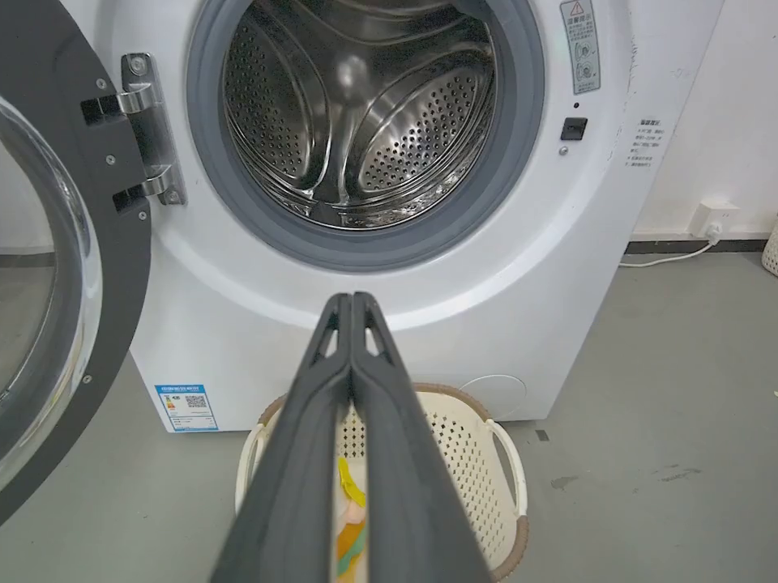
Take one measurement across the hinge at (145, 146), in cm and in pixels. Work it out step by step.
True size ≈ 12.7 cm
Endpoints: (124, 55), (158, 200)
Size in the image = √((158 - 124)² + (200 - 55)²) = 149 px
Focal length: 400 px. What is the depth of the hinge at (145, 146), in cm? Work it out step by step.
Depth = focal length × true size / size in the image = 400 × 12.7 / 149 = 34.1 cm
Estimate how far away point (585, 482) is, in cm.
58.0
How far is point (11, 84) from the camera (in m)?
0.239
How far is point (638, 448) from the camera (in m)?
0.623
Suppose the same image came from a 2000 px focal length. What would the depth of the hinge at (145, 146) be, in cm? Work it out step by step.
Depth = focal length × true size / size in the image = 2000 × 12.7 / 149 = 170.5 cm
